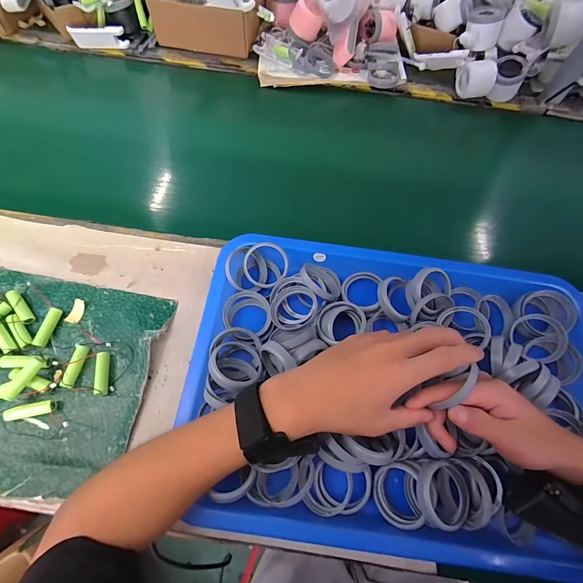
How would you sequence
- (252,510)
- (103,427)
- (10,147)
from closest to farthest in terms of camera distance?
(252,510)
(103,427)
(10,147)

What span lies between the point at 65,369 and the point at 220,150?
75.8 centimetres

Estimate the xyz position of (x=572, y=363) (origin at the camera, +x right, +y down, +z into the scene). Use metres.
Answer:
(0.341, 0.087, 0.400)

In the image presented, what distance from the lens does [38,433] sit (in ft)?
1.211

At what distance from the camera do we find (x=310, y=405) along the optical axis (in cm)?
25.1

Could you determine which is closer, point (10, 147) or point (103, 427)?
point (103, 427)

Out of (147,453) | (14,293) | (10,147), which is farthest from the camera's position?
(10,147)

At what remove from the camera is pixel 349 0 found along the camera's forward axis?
61.1 centimetres

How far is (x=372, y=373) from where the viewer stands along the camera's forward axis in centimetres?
24.8

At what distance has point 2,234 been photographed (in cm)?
47.5

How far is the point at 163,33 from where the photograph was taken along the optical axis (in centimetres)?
66.7

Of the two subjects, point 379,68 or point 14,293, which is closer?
point 14,293

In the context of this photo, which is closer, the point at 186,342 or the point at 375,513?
the point at 375,513

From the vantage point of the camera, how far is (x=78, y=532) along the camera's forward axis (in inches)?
9.91

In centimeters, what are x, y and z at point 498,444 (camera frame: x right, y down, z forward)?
(15.8, 11.7, 25.2)

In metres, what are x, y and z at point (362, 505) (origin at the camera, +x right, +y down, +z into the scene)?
(0.072, 0.216, 0.333)

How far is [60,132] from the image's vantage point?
94.4 cm

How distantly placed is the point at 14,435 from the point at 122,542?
207 mm

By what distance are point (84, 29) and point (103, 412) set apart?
0.739 meters

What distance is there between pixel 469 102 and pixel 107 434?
866 millimetres

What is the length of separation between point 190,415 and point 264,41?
718mm

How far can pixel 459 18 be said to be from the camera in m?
0.649

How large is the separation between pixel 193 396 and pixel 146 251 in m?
0.229
